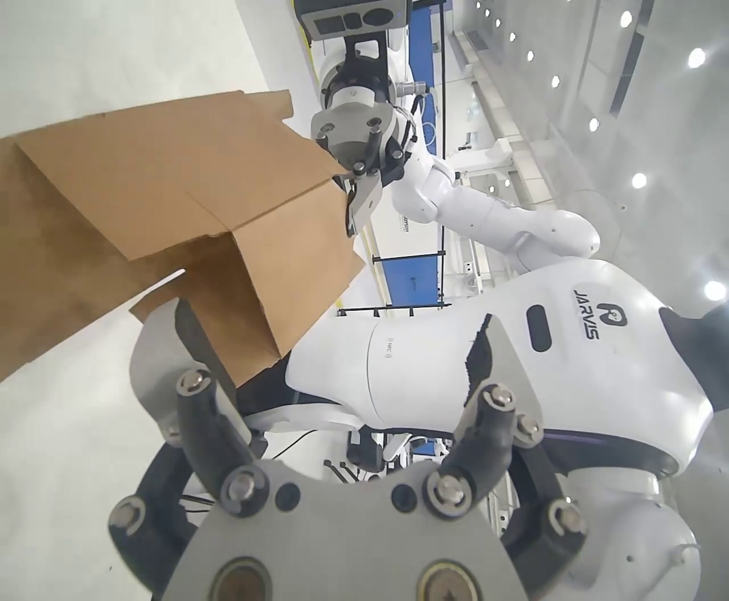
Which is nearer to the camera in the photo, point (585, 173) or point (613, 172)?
point (613, 172)

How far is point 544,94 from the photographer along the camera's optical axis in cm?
468.2

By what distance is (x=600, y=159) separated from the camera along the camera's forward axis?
3.841 m

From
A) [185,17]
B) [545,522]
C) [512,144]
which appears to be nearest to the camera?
[545,522]

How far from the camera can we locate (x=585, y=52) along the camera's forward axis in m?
3.649

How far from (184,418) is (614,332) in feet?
1.352

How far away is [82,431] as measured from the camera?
0.219 m

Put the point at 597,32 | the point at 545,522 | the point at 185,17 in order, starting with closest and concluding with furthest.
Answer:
the point at 545,522 < the point at 185,17 < the point at 597,32

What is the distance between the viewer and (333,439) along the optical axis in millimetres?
2383

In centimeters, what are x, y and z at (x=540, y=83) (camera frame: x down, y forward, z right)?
(-413.0, 471.4, 356.9)

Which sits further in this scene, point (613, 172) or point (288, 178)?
point (613, 172)

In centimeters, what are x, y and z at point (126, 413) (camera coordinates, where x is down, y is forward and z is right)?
(10.8, 26.0, -22.1)

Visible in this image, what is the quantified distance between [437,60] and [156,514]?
3473 millimetres

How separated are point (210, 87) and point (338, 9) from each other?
0.367 m

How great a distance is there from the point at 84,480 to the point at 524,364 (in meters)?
0.473

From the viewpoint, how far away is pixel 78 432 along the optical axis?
21.6 cm

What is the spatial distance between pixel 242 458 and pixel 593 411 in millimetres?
375

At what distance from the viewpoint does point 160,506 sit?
6.6 cm

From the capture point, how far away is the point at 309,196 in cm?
14.4

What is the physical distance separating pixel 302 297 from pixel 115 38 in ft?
1.187

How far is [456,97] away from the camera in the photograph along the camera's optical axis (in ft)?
17.325

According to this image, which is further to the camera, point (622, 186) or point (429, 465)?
point (622, 186)

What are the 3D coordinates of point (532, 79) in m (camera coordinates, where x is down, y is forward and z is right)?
(-4.317, 4.862, 3.533)
